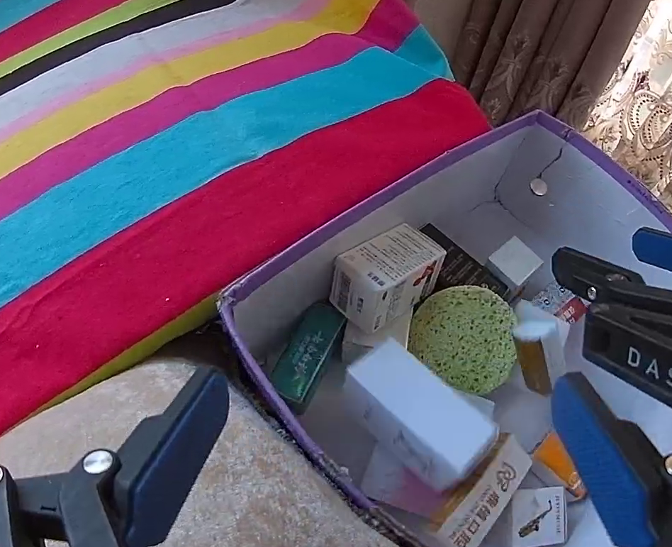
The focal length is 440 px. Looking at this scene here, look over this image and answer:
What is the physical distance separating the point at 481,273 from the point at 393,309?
8.6 cm

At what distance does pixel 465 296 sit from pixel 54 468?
262 mm

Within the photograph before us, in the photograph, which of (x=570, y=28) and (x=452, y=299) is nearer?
(x=452, y=299)

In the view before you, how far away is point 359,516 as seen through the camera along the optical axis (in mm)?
167

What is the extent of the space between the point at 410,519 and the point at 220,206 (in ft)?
0.717

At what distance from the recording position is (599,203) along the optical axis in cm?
33.0

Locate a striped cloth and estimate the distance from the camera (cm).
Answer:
(102,93), 29.5 cm

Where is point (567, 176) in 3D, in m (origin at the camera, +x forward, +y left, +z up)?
(0.343, -0.205, 0.086)

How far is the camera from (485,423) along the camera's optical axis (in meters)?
0.230

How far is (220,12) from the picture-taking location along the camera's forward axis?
1.255ft

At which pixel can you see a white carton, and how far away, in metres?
(421, 419), 0.232 metres

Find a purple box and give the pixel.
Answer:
(357, 217)

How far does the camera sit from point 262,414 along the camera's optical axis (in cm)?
19.2

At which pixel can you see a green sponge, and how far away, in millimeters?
(461, 339), 292 millimeters

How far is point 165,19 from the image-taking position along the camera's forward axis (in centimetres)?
36.9

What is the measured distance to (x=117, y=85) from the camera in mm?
302

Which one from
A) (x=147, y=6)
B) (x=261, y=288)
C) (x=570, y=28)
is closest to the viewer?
(x=261, y=288)

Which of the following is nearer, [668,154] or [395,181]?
[395,181]

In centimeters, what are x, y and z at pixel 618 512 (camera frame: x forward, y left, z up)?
(6.3, -5.4, -4.9)

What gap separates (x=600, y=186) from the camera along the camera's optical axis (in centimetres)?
32.2

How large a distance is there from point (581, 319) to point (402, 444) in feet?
0.652
